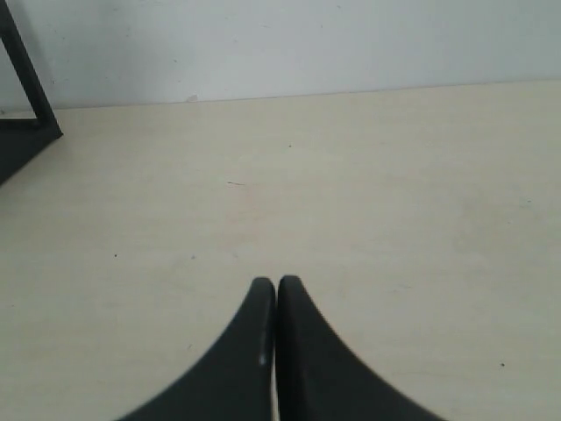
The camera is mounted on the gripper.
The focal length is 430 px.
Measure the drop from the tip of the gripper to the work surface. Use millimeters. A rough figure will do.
~172 mm
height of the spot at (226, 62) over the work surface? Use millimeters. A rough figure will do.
~60 mm
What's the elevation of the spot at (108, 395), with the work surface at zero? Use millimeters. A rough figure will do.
~0 mm
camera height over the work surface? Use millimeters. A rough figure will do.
~267 mm
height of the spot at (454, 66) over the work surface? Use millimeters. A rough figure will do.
~29 mm
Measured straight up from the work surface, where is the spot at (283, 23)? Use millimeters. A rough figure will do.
~110 mm
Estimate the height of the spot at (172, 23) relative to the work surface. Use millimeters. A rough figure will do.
~123 mm
